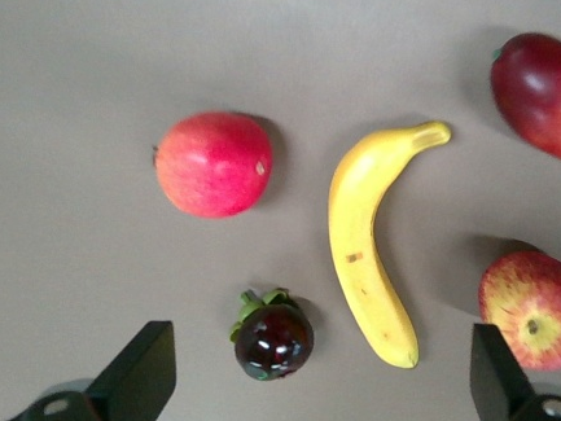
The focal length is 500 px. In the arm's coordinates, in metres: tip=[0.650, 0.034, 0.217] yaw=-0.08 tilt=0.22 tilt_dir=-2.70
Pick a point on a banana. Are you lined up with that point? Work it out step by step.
Banana: pixel (377, 159)
Where the gripper would land: (394, 186)
Gap right in the picture ≈ -0.007 m
Gap up in the picture ≈ 0.028 m
Picture right, in the arm's axes = (cos(yaw), sin(yaw)) = (cos(-0.08), sin(-0.08)) = (0.997, -0.080)
Picture up, in the arm's axes = (-sin(yaw), cos(yaw)) = (0.080, 0.997)
Move = gap right × picture right + gap up × picture up = -0.007 × (0.997, -0.080) + 0.028 × (0.080, 0.997) = (-0.005, 0.028) m
Goal = tip + move = (0.650, 0.034) + (-0.005, 0.028) = (0.645, 0.062) m
Distance to move = √((-0.005)² + 0.028²) = 0.028 m
Lined up (within 0.02 m)? 0.028 ≥ 0.02, so no
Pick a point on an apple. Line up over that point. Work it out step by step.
Apple: pixel (533, 297)
Where the gripper would land: (394, 186)
Gap right in the picture ≈ 0.093 m
Gap up in the picture ≈ -0.054 m
Picture right, in the arm's axes = (cos(yaw), sin(yaw)) = (cos(-0.08), sin(-0.08)) = (0.997, -0.080)
Picture up, in the arm's axes = (-sin(yaw), cos(yaw)) = (0.080, 0.997)
Move = gap right × picture right + gap up × picture up = 0.093 × (0.997, -0.080) + (-0.054) × (0.080, 0.997) = (0.088, -0.061) m
Goal = tip + move = (0.650, 0.034) + (0.088, -0.061) = (0.738, -0.027) m
Distance to move = √(0.088² + (-0.061)²) = 0.107 m
Lined up before moving (within 0.02 m)? 0.107 ≥ 0.02, so no
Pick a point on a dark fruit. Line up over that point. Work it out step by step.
Dark fruit: pixel (274, 332)
Where the gripper would land: (394, 186)
Gap right in the picture ≈ -0.086 m
Gap up in the picture ≈ -0.106 m
Picture right, in the arm's axes = (cos(yaw), sin(yaw)) = (cos(-0.08), sin(-0.08)) = (0.997, -0.080)
Picture up, in the arm's axes = (-sin(yaw), cos(yaw)) = (0.080, 0.997)
Move = gap right × picture right + gap up × picture up = -0.086 × (0.997, -0.080) + (-0.106) × (0.080, 0.997) = (-0.094, -0.099) m
Goal = tip + move = (0.650, 0.034) + (-0.094, -0.099) = (0.556, -0.065) m
Distance to move = √((-0.094)² + (-0.099)²) = 0.137 m
Lined up before moving (within 0.02 m)? 0.137 ≥ 0.02, so no
